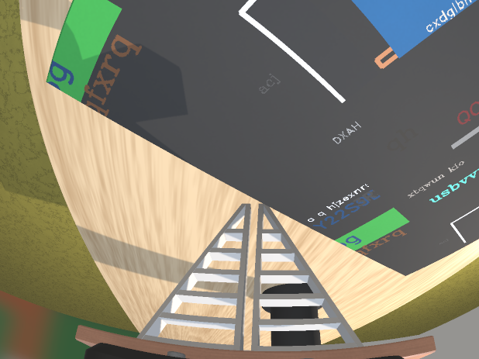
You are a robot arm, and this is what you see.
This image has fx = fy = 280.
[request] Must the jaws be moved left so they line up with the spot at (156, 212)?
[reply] yep
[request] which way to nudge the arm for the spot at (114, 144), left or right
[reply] left
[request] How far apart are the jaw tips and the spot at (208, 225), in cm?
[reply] about 13.2 cm
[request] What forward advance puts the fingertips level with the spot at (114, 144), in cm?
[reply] about 5.9 cm
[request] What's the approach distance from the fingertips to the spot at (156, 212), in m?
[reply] about 0.062 m
